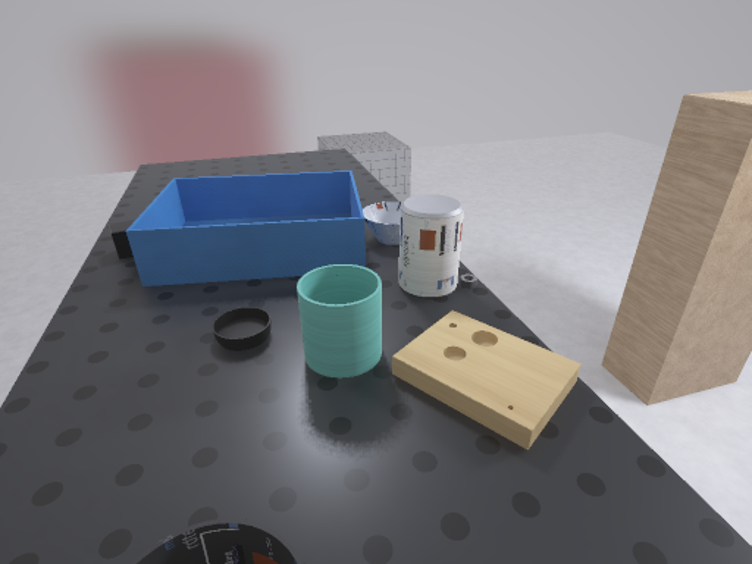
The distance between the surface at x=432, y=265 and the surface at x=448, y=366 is 15.0 centimetres.
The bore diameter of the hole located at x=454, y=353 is 2.1 centimetres.
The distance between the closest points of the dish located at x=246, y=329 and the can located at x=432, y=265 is 16.7 centimetres.
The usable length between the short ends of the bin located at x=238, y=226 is 28.2 centimetres.
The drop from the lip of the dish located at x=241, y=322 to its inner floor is 1.3 centimetres.
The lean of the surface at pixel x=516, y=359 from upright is 90°.
